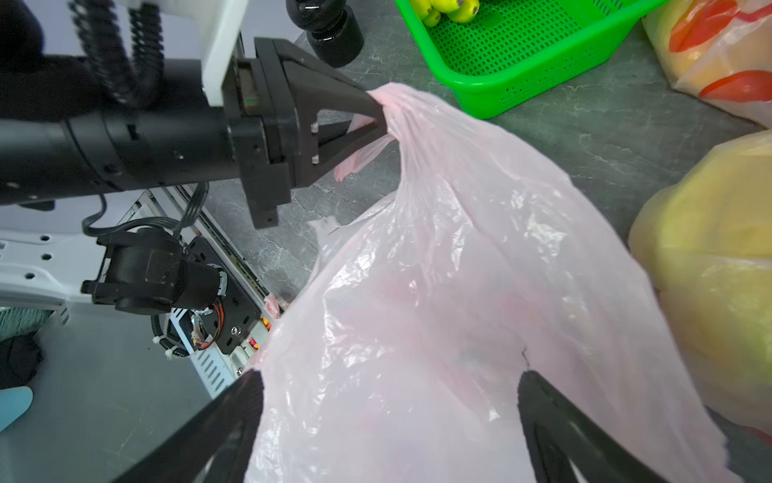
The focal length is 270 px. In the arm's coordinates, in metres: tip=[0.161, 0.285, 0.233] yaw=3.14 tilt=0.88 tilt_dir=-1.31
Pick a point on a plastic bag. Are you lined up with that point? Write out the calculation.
Plastic bag: at (701, 234)
Where the gripper would land if lowered straight down: (451, 364)
Gap right in the picture ≈ 0.192 m
Gap up in the picture ≈ 0.087 m
Picture right, in the arm's axes = (cos(yaw), sin(yaw)) = (cos(3.14), sin(3.14)) = (-1.000, 0.002)
Picture up, in the arm's axes = (-sin(yaw), cos(yaw)) = (-0.002, -1.000)
Move = gap right × picture right + gap up × picture up = 0.192 × (-1.000, 0.002) + 0.087 × (-0.002, -1.000) = (-0.192, -0.087) m
Target = tip + move = (0.161, 0.285) + (-0.192, -0.087) = (-0.031, 0.198) m
Distance to move = √((-0.192)² + (-0.087)²) = 0.211 m
Lined up (within 0.02 m)? 0.211 ≥ 0.02, so no
